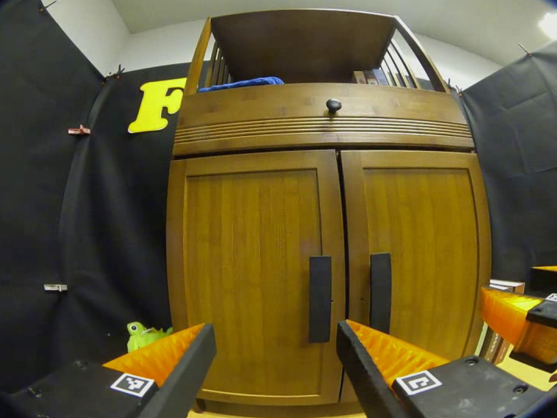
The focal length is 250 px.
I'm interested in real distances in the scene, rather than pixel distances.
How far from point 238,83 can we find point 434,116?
402 millimetres

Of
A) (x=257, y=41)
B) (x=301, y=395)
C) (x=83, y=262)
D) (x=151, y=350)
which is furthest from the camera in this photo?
(x=83, y=262)

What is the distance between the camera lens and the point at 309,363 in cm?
33.2

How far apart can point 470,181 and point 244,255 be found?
16.45 inches

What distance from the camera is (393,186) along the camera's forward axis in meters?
0.364

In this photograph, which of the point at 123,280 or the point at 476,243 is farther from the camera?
the point at 123,280

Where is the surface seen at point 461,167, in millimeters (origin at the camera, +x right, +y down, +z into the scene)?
(328, -83, 356)

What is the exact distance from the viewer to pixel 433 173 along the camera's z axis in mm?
360

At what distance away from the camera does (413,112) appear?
0.380 meters

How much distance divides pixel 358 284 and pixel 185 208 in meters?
0.296

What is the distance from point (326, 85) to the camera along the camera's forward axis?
409 millimetres

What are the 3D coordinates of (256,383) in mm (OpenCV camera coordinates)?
(-35, 339, 329)

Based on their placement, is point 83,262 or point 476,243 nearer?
point 476,243

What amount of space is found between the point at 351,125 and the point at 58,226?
3.532ft

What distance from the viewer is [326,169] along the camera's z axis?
1.227ft

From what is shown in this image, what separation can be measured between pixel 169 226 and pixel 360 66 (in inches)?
34.15

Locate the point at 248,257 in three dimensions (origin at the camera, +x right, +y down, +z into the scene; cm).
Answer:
(-4.5, 8.1, 36.0)

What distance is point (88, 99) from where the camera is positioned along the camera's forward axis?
2.749 feet

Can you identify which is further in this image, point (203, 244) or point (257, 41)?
point (257, 41)

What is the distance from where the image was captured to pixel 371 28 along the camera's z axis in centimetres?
53.8

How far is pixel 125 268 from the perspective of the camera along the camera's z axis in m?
0.809

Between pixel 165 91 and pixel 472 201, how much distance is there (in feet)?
3.889

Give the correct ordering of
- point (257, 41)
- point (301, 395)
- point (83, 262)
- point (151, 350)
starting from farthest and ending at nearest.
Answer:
point (83, 262), point (257, 41), point (301, 395), point (151, 350)
